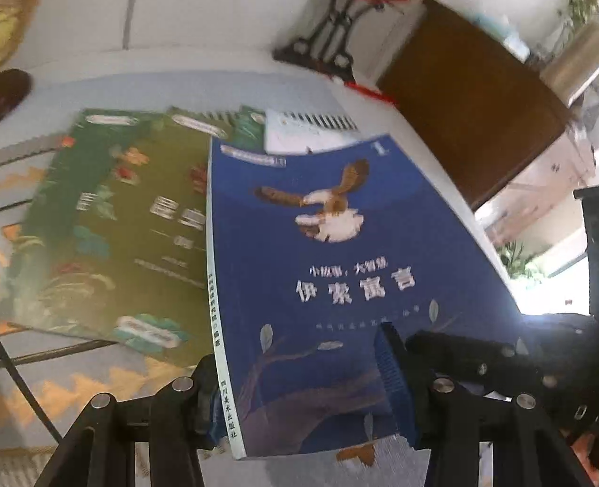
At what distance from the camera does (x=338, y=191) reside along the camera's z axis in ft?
0.667

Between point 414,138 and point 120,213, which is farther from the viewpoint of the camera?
point 414,138

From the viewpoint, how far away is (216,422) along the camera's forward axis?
6.9 centimetres

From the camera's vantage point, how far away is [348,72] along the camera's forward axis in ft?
1.510

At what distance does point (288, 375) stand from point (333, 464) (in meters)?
0.108

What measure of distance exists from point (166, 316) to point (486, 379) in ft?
0.587

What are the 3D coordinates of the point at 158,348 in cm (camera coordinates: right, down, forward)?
(-8.7, 6.4, 15.6)

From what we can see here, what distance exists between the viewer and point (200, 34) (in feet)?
1.160

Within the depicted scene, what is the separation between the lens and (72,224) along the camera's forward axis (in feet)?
0.546

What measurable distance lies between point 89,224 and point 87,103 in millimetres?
176

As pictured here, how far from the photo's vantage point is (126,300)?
158 mm

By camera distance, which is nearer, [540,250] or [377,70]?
[377,70]

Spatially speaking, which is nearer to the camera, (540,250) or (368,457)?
(368,457)

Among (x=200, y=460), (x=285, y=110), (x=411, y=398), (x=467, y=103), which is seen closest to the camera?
(x=411, y=398)

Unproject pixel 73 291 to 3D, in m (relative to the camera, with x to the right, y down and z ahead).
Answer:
(-0.150, 0.030, 0.146)

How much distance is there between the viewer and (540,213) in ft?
3.211

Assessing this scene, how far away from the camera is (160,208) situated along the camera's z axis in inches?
7.84

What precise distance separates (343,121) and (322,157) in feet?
0.598

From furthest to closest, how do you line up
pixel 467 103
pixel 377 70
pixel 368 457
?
pixel 377 70 > pixel 467 103 > pixel 368 457

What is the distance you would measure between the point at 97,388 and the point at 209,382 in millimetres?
116

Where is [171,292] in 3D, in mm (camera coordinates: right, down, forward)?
(-83, 31, 173)

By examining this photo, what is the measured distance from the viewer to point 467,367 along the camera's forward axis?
0.351ft

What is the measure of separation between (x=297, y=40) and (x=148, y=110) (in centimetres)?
29.8
